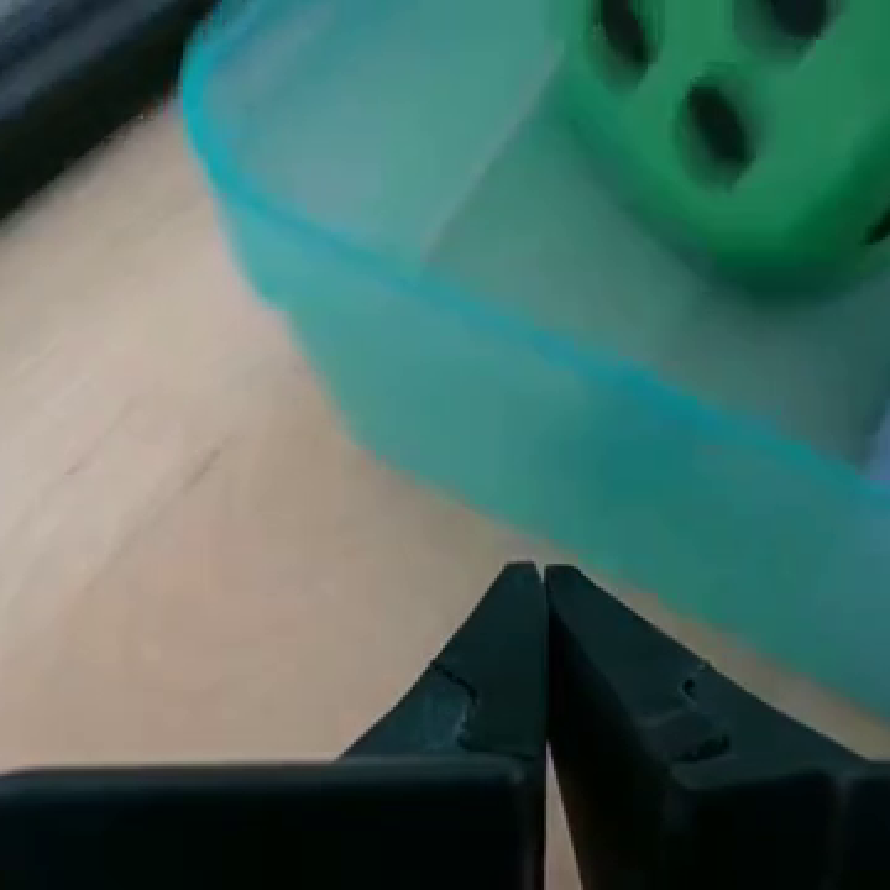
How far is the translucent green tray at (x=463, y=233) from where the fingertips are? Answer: 3 inches
